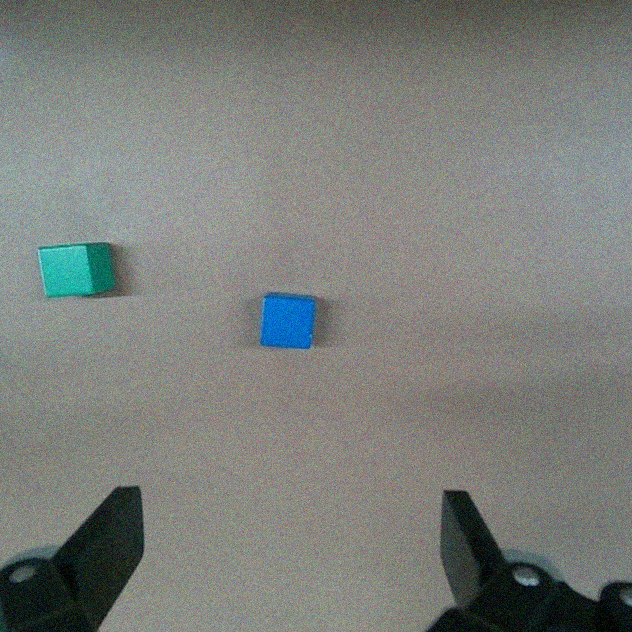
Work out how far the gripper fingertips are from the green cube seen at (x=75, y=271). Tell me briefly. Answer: approx 16.6 in
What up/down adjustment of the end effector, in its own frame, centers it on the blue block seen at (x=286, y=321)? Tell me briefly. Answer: Just 0.7 in up.
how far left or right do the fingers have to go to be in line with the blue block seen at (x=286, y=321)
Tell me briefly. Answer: It's 1.2 in to the left.
